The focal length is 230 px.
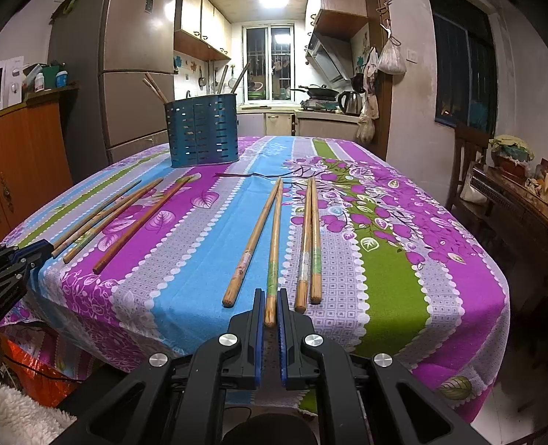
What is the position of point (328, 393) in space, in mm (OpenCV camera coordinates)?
(16, 48, 50)

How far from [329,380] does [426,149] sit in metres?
1.69

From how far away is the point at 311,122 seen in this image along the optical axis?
1525mm

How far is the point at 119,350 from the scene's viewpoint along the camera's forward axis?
16.1 centimetres

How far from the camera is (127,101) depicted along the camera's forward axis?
2.514 ft

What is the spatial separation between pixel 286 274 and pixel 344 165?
302mm

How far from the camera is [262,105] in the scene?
3163 mm

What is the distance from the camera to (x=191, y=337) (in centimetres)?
12.4

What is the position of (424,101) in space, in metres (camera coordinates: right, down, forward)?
(0.992, -0.818, 1.099)

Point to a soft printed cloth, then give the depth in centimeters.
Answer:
[203, 265], 16.3 centimeters

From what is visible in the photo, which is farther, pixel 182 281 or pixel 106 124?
pixel 106 124

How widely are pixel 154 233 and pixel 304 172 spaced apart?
24.8 cm

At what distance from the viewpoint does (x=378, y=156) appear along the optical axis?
137.9 centimetres

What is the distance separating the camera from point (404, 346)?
12.1 cm

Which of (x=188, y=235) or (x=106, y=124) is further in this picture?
(x=106, y=124)

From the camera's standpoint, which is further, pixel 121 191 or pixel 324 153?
pixel 324 153

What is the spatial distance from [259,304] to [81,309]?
169 millimetres

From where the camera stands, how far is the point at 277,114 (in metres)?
2.83
